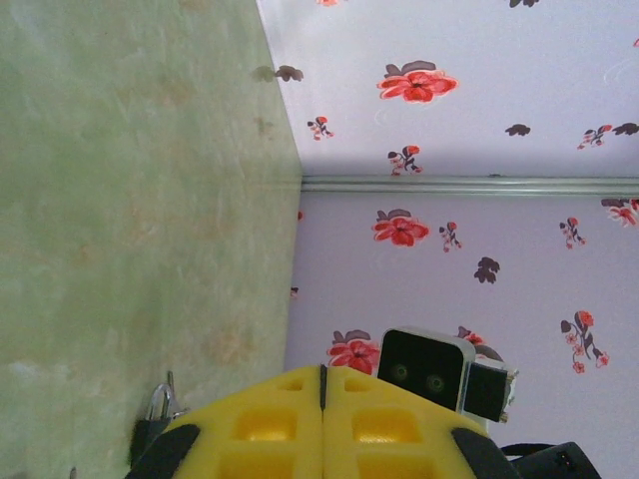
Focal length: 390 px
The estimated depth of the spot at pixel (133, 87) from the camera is 241 millimeters.
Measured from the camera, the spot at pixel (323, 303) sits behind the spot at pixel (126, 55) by 566 millimeters.
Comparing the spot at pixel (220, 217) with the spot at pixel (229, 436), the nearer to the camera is the spot at pixel (229, 436).
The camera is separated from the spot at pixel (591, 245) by 788 millimeters.
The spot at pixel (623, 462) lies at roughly 655 millimeters from the camera.
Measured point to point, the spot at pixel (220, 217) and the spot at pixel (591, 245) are 763 millimeters apart.
